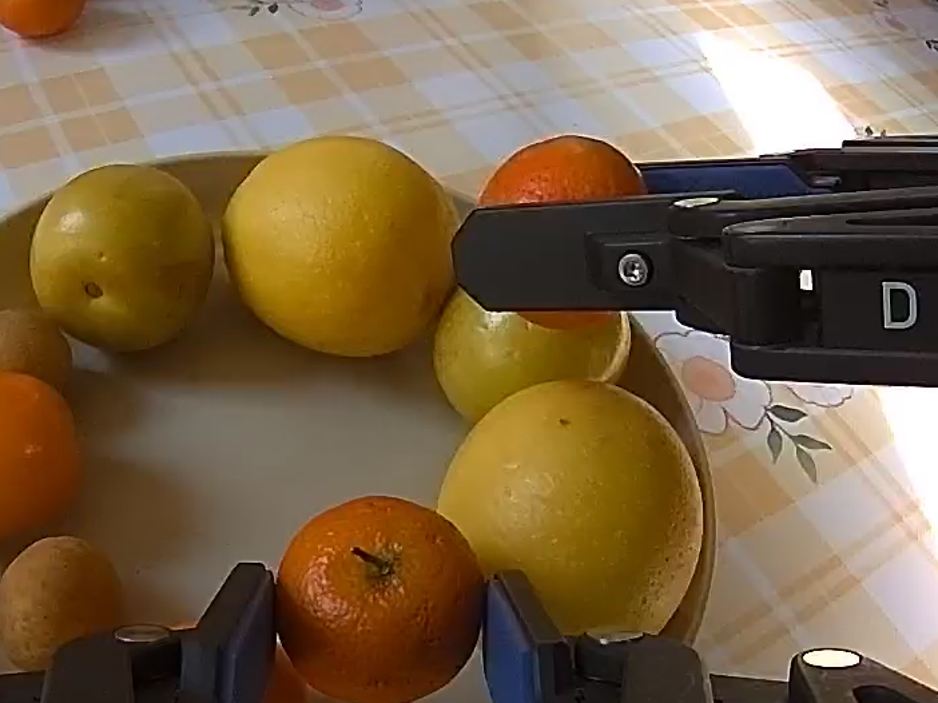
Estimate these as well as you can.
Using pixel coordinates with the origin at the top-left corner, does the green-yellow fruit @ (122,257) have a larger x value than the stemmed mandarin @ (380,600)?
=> no
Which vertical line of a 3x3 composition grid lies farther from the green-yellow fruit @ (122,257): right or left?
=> right
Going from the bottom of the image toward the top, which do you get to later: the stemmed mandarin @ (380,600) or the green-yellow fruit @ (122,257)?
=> the green-yellow fruit
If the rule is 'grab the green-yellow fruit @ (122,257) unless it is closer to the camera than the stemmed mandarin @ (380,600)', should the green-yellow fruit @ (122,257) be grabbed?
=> yes
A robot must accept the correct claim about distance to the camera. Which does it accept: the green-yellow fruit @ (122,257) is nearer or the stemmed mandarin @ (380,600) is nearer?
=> the stemmed mandarin is nearer
